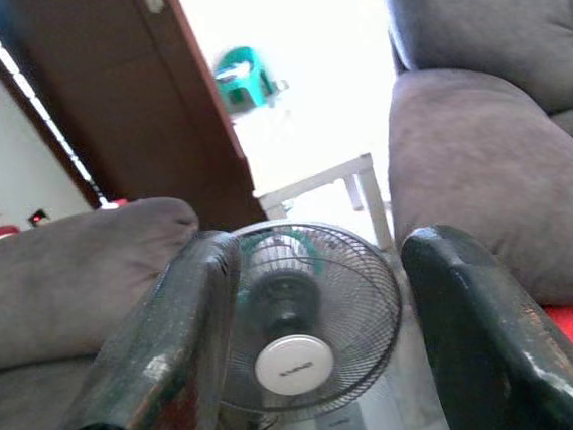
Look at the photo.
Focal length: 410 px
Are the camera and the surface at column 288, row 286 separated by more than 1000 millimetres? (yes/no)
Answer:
No
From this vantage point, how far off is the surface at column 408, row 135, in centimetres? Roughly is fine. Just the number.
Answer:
64
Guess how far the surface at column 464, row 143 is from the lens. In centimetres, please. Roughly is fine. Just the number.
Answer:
54
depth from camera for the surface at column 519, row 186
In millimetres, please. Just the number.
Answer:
446
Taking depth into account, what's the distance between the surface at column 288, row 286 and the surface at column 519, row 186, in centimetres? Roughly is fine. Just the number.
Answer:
32
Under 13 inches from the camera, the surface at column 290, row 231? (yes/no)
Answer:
No
